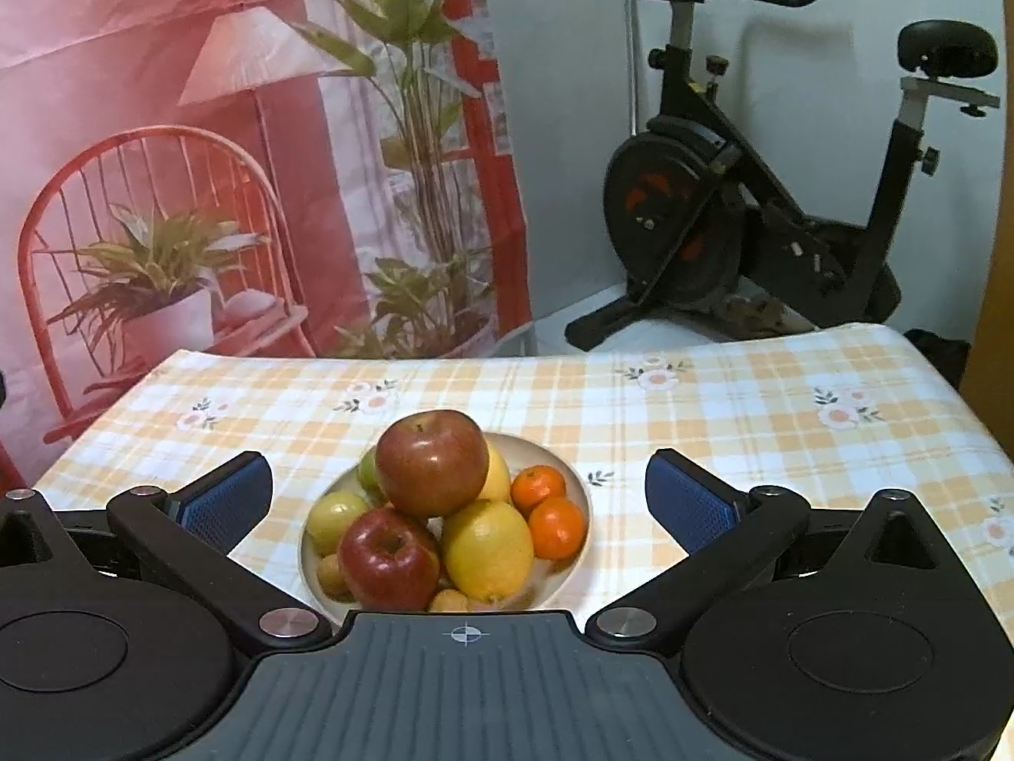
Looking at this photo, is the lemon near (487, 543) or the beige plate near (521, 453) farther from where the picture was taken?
The beige plate.
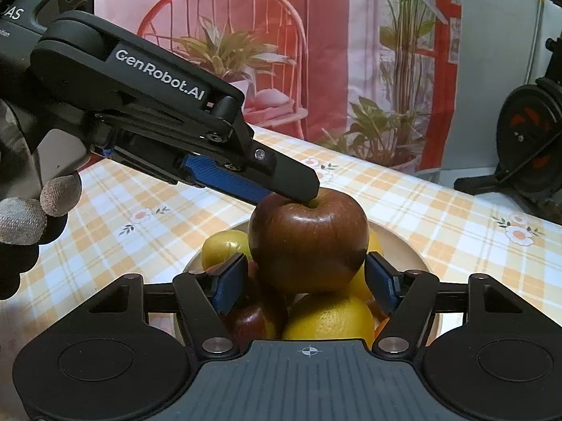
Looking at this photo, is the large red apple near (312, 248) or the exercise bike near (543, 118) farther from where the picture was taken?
The exercise bike.
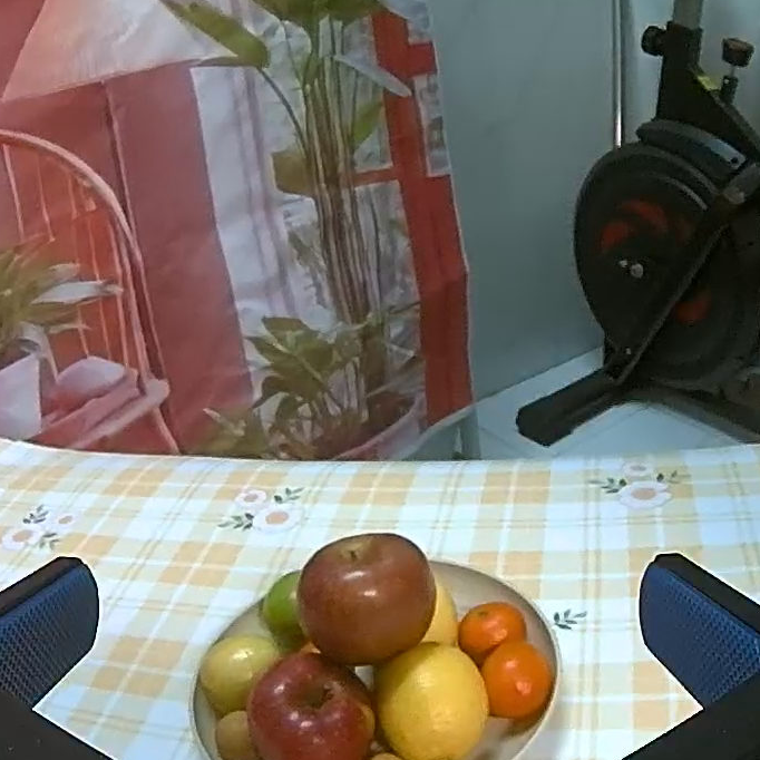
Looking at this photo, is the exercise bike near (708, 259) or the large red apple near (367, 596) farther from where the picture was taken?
The exercise bike.
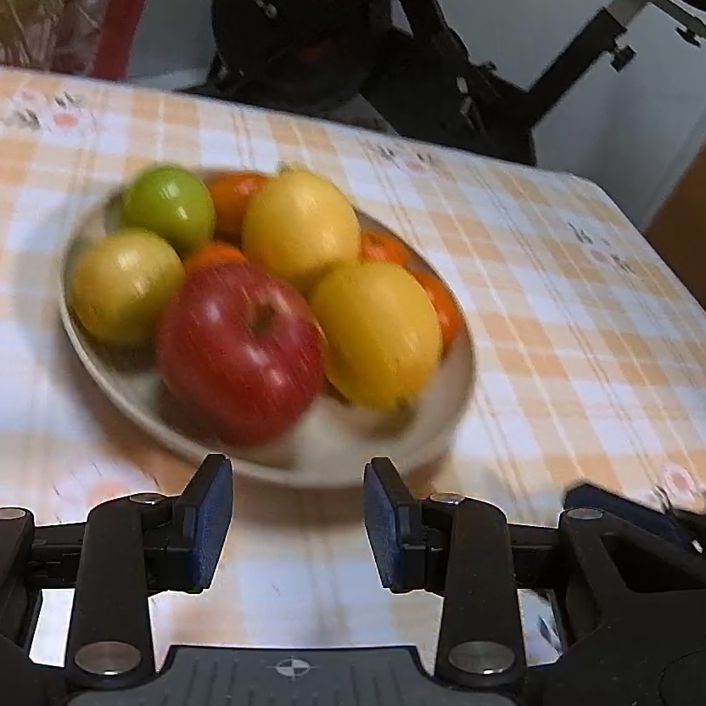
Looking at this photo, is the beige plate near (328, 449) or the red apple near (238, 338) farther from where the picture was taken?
The beige plate.
